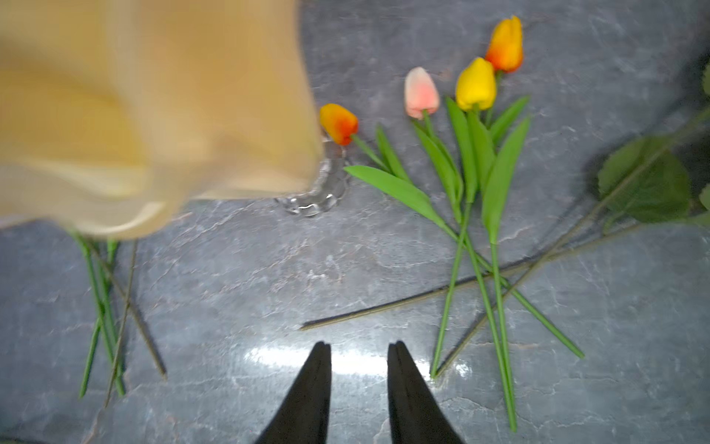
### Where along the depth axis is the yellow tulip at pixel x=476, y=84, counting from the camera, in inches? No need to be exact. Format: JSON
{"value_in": 9}

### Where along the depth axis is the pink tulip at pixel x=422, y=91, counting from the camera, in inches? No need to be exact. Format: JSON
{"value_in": 10}

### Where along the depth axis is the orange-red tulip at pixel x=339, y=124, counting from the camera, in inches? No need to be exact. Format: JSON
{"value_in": 10}

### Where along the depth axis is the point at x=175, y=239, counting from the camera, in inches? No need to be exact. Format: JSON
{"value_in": 12}

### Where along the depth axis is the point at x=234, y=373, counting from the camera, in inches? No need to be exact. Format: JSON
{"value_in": 11}

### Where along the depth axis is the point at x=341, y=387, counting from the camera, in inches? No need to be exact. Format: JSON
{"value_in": 10}

